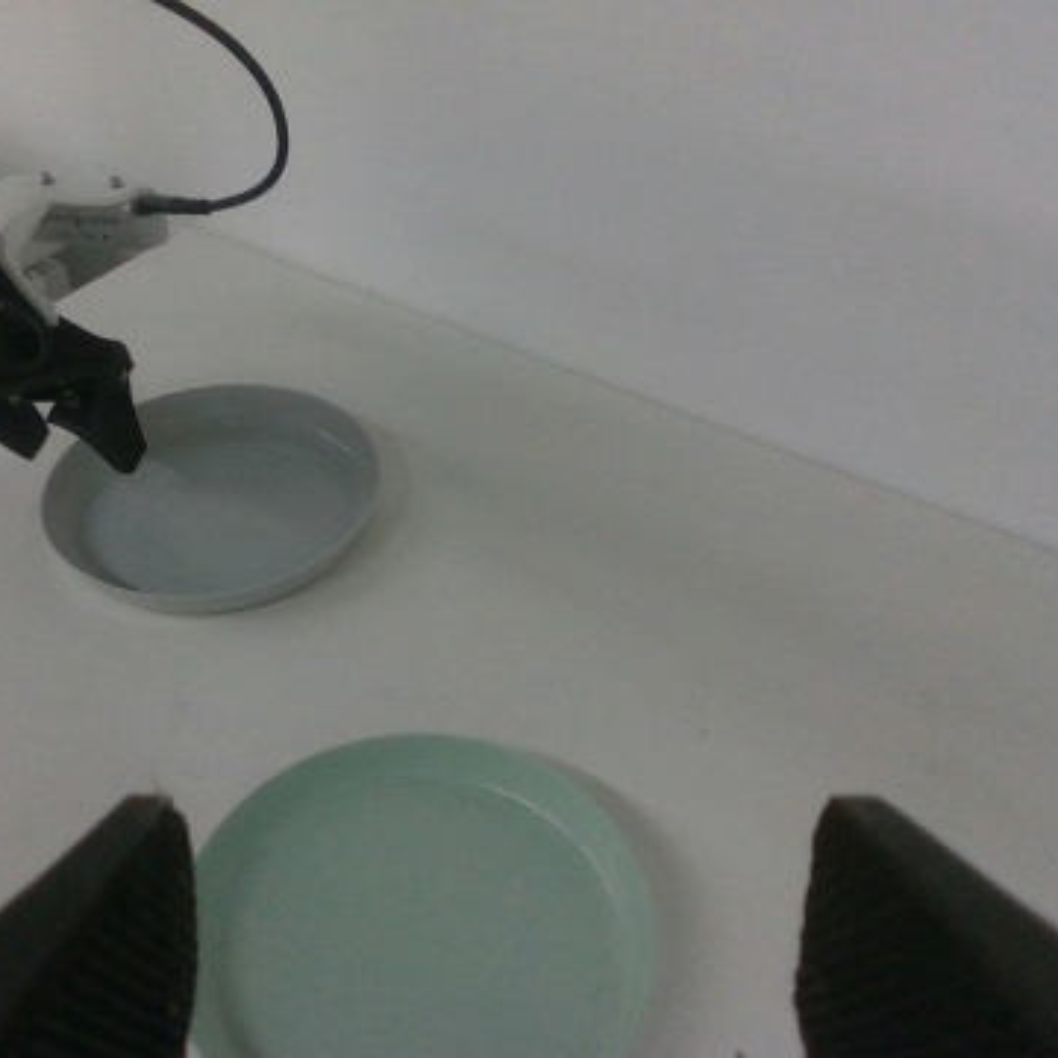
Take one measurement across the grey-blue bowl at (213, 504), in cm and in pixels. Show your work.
True span ≈ 18.1 cm
Edges: (42, 501), (374, 501)
Span in the image = 374 − 42 = 332 px
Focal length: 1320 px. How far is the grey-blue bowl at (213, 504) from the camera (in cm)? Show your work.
Distance = focal length × true span ÷ span in the image = 1320 × 18.1 ÷ 332 = 72.0 cm
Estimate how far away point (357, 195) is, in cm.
85.0
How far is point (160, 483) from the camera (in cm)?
75.1
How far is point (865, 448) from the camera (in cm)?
71.0
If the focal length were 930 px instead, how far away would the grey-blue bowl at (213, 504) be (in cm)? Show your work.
Distance = focal length × true span ÷ span in the image = 930 × 18.1 ÷ 332 = 50.7 cm
